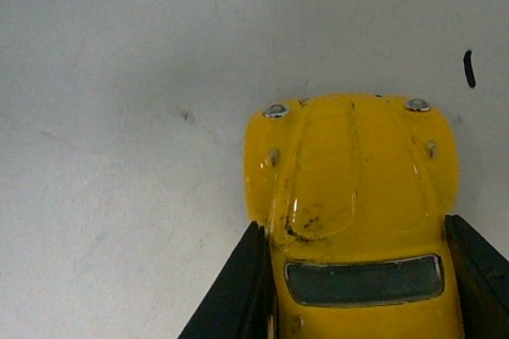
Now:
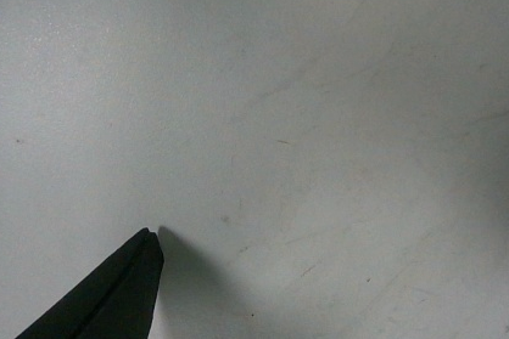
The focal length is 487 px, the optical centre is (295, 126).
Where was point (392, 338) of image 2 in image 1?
out of view
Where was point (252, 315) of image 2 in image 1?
out of view
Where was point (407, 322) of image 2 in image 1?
out of view
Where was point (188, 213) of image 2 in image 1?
out of view
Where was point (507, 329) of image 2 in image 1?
out of view
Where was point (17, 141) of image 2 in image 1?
out of view
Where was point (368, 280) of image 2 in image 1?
out of view
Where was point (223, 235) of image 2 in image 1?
out of view
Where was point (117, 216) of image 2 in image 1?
out of view
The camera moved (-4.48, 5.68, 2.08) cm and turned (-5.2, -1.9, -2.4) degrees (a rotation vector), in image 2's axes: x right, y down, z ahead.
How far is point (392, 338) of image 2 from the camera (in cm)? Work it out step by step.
Same point in image 1: out of view, so can't triangulate
Depth by eye ≈ 10.4 cm
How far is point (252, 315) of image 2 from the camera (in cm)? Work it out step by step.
Same point in image 1: out of view, so can't triangulate
Depth by eye ≈ 10.4 cm
